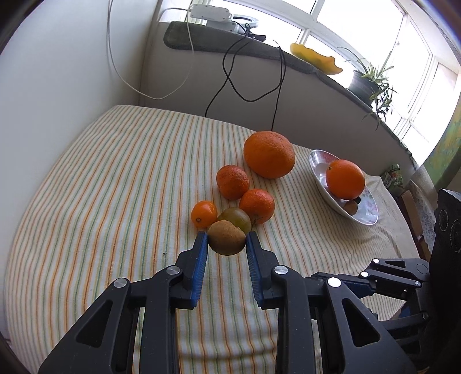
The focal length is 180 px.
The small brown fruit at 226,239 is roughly 2.5 centimeters across.
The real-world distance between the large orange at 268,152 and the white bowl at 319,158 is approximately 15.5 centimeters.
